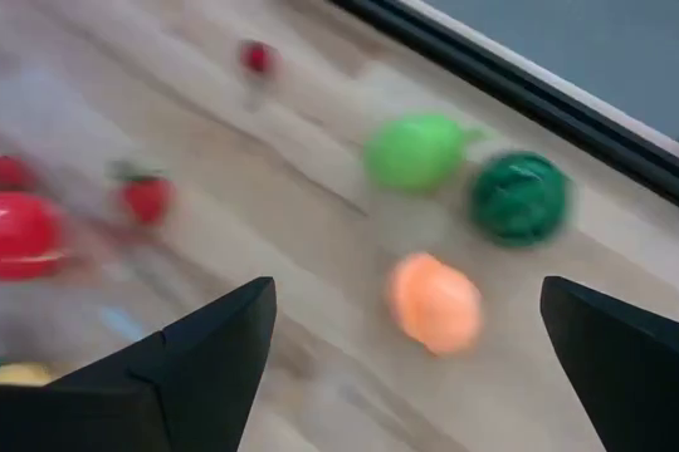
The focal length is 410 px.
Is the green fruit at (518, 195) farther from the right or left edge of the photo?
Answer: left
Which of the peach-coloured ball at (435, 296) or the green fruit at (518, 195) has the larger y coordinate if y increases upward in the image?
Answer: the green fruit
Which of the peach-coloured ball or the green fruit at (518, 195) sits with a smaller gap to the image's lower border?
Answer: the peach-coloured ball
